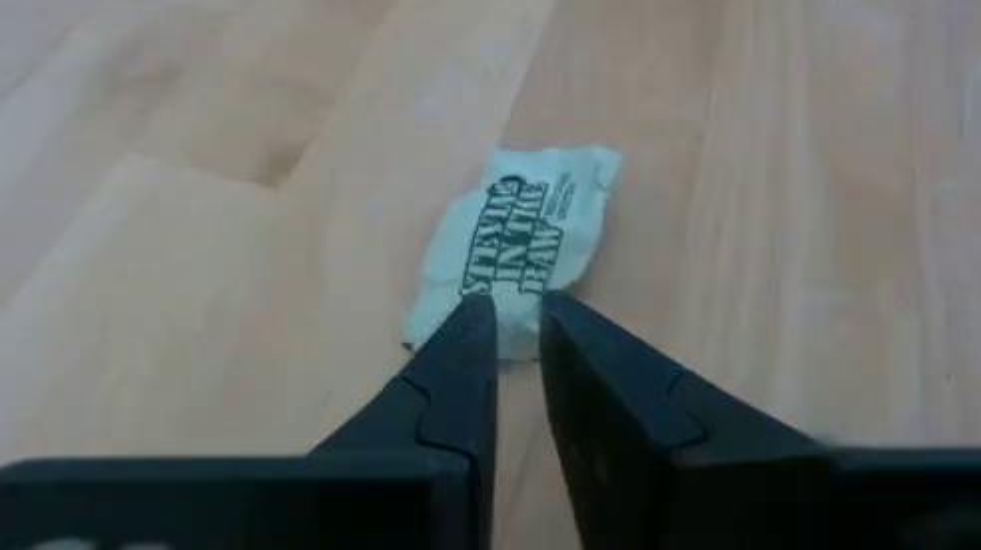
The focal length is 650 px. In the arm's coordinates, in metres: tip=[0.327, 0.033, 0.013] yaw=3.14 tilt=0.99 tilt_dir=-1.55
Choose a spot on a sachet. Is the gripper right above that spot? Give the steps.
Sachet: at (519, 244)
Going straight down, the gripper lands at: (507, 367)
Gap right in the picture: about 0.004 m
Gap up in the picture: about 0.024 m
Picture right, in the arm's axes = (cos(yaw), sin(yaw)) = (cos(3.14), sin(3.14)) = (-1.000, 0.002)
Picture up, in the arm's axes = (-sin(yaw), cos(yaw)) = (-0.002, -1.000)
Move = gap right * picture right + gap up * picture up = 0.004 * (-1.000, 0.002) + 0.024 * (-0.002, -1.000) = (-0.004, -0.024) m
New position = tip + move = (0.327, 0.033) + (-0.004, -0.024) = (0.323, 0.009) m
Length of the move = sqrt((-0.004)^2 + (-0.024)^2) = 0.024 m
Lined up (within 0.02 m)? 0.024 >= 0.02, so no
